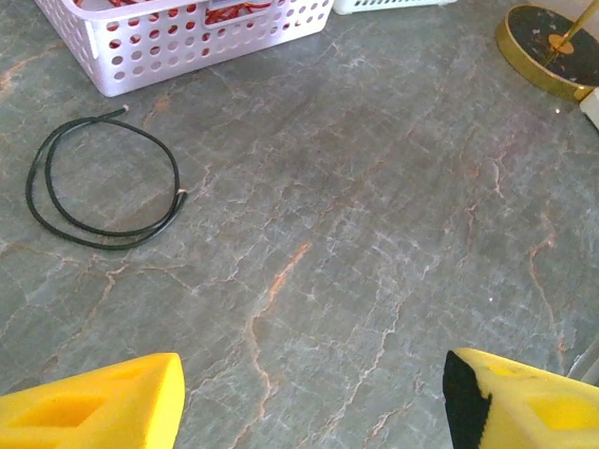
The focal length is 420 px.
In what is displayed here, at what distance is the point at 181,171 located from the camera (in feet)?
1.030

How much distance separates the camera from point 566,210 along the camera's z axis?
1.290 ft

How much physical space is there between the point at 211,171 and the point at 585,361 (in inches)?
12.67

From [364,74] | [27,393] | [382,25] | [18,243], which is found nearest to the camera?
[27,393]

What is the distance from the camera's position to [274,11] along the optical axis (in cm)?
35.7

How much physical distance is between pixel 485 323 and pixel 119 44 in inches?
13.20

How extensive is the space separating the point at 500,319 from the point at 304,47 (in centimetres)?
31.1

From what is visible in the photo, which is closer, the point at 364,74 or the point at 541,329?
the point at 541,329

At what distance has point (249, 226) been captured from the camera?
1.001 ft

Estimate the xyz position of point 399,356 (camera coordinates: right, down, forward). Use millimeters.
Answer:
(69, 90, 284)

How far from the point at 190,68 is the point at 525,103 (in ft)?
1.203

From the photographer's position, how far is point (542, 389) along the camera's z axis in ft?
0.231

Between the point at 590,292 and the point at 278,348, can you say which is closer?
the point at 278,348

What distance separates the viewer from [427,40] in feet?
1.560

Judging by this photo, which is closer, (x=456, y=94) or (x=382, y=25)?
(x=456, y=94)

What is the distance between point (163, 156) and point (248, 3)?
141mm

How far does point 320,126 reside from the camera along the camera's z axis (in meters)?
0.370

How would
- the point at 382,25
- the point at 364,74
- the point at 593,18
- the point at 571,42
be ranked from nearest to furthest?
the point at 364,74, the point at 382,25, the point at 571,42, the point at 593,18

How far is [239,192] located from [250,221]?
0.026 m

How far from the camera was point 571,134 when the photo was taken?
45.4 cm

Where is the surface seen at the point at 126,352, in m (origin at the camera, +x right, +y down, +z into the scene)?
(-0.102, 0.075, 0.246)

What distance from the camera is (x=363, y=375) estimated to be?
0.892ft

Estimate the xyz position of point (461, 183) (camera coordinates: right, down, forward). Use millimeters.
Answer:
(148, -38, 377)
